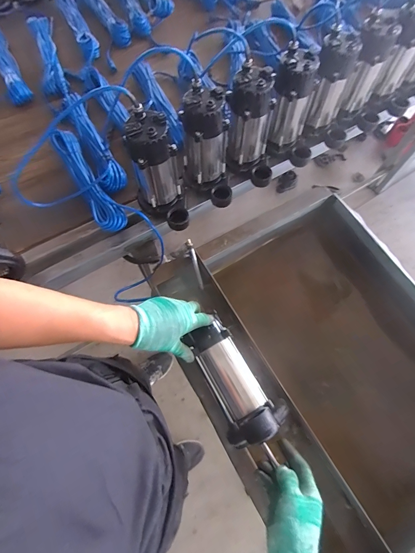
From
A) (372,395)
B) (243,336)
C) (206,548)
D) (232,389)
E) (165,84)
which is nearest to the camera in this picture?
(232,389)

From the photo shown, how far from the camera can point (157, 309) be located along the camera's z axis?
0.487 meters

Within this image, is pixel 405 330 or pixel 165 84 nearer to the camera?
pixel 405 330

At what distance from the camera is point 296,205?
774 millimetres

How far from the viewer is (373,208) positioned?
1.675 meters

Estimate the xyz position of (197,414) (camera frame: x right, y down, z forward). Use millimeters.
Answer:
(-44, 612, 1284)

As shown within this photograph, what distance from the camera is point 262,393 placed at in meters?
0.520

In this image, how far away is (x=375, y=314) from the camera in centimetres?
77.4

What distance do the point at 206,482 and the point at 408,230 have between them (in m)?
1.660

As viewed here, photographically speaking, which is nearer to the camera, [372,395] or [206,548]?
[372,395]

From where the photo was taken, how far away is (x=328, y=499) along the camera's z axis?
0.525 m

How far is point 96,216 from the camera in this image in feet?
2.330

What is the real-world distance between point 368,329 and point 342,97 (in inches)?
24.71

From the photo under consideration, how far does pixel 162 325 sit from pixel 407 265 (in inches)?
63.86

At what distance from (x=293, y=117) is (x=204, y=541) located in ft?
4.845

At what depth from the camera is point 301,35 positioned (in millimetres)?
936

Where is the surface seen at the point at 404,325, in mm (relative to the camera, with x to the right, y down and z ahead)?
(500, 125, 738)

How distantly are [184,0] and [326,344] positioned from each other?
4.507 feet

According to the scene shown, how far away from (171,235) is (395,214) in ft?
4.204

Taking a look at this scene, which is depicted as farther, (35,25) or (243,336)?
(35,25)

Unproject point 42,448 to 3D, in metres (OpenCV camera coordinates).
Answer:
(-0.139, 0.145, 0.244)

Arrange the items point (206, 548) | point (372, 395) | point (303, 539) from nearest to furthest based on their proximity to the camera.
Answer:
point (303, 539) < point (372, 395) < point (206, 548)

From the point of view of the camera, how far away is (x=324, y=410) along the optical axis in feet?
2.416
